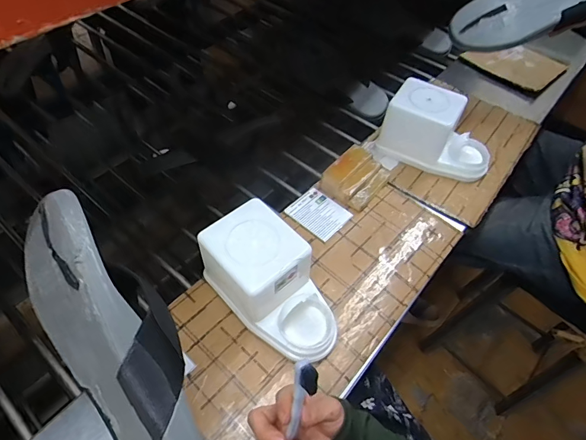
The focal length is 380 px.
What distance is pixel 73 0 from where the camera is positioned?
9.29 inches

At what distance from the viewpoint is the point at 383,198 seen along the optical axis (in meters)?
0.648

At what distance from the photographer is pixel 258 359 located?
472mm

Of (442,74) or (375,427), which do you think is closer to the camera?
(375,427)

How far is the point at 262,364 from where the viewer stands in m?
0.468

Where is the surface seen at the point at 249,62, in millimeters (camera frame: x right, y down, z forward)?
(-147, -522, 1270)

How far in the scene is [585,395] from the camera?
49.38 inches

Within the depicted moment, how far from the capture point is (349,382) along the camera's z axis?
46.5 cm

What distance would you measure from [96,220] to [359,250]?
710 mm

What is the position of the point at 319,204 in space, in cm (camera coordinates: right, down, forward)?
(4.3, -2.6, 63.2)

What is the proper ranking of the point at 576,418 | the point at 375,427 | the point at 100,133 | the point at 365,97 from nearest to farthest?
the point at 375,427 → the point at 365,97 → the point at 100,133 → the point at 576,418

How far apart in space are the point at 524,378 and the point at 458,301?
11.97 inches

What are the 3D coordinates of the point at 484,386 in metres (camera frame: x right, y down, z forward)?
(0.610, 0.531, 1.233)

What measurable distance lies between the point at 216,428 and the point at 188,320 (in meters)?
0.134

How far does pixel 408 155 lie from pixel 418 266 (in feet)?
0.744

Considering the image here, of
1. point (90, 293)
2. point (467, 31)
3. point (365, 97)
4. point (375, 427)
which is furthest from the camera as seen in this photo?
point (365, 97)

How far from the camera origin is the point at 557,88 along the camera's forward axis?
82.6 centimetres

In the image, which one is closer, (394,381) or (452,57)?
(452,57)

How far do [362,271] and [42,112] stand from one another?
0.841 meters

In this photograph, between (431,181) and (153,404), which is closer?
(153,404)

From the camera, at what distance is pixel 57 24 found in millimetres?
236

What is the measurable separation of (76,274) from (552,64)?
105.7 cm

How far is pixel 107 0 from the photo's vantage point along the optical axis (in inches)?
9.89
